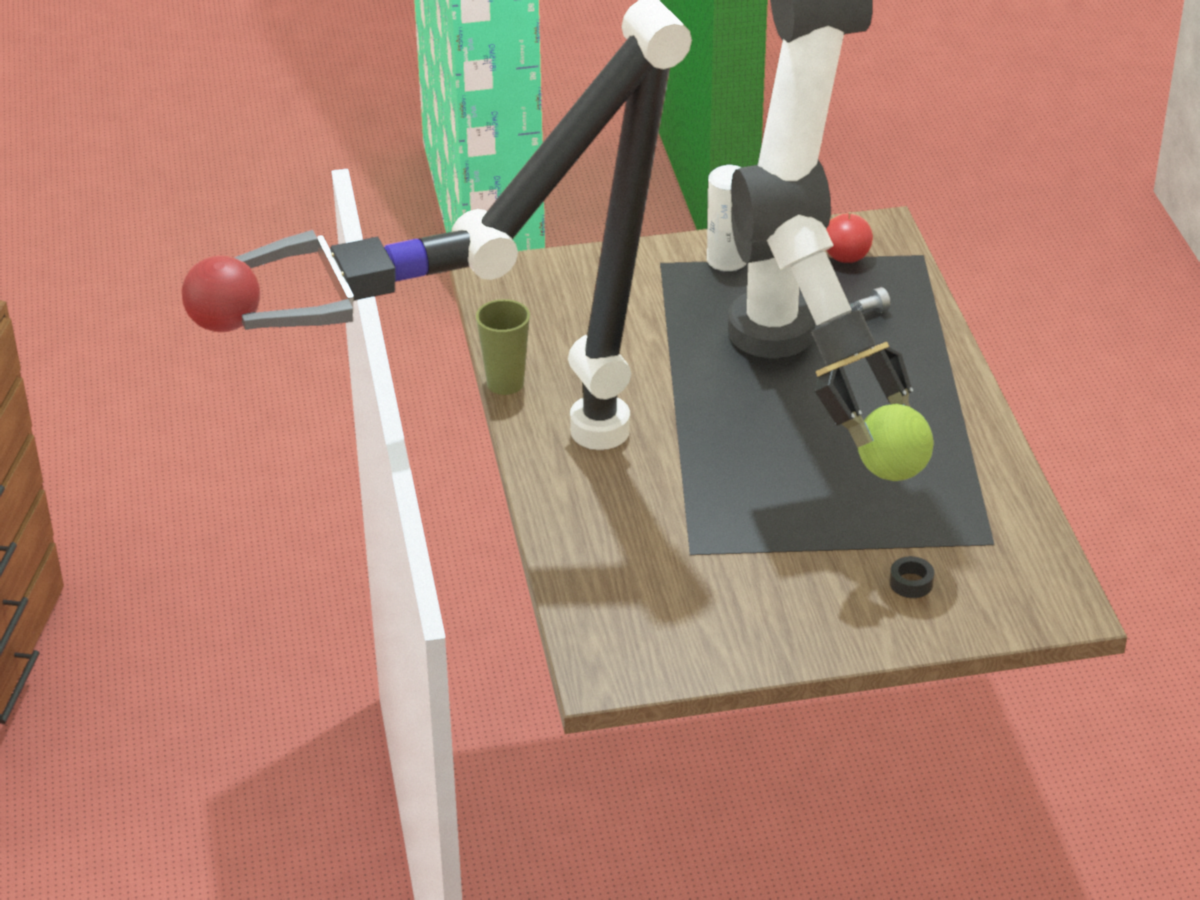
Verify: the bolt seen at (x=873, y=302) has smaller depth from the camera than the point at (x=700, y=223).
Yes

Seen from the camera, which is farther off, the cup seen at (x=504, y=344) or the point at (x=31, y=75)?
The point at (x=31, y=75)

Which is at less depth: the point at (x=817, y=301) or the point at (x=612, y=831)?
The point at (x=817, y=301)

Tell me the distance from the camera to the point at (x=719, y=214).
Roughly 3.16 metres

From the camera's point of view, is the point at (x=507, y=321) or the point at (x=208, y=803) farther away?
The point at (x=208, y=803)

